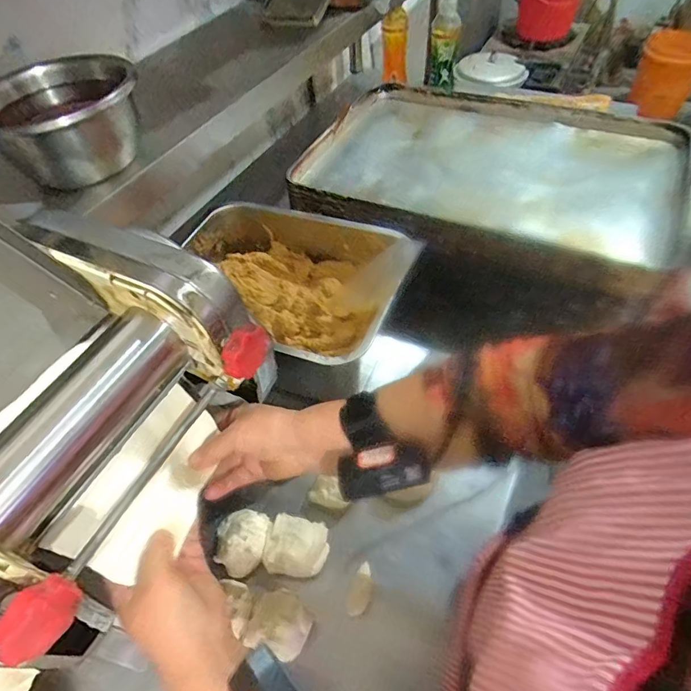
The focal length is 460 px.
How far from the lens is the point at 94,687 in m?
0.479

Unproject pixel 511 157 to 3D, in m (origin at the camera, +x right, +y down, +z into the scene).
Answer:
(0.292, -0.330, 0.813)

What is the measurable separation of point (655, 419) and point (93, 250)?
417 millimetres

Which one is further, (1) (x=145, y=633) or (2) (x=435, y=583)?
(2) (x=435, y=583)

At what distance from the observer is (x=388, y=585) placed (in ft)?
1.777

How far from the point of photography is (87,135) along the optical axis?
534mm

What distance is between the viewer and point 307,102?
1214 millimetres

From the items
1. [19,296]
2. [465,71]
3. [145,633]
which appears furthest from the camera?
[465,71]

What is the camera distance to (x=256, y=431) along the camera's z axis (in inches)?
16.10

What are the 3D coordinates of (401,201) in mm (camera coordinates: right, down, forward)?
(94, -242, 771)

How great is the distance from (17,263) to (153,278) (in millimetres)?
143

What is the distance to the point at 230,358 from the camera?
1.138 ft

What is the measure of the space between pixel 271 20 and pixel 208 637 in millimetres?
974

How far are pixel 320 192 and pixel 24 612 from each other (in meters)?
0.657

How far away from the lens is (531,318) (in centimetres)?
72.3

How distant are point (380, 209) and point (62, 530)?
22.92 inches

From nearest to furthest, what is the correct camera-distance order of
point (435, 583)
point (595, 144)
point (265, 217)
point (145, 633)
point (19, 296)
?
point (145, 633)
point (19, 296)
point (435, 583)
point (265, 217)
point (595, 144)

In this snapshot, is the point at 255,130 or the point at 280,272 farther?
the point at 255,130

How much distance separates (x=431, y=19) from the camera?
1125 mm

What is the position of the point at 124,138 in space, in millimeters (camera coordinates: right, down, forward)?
(-277, -260, 575)

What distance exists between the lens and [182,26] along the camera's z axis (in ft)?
2.815

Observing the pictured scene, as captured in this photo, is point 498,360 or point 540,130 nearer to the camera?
point 498,360

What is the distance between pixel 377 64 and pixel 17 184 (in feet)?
3.914
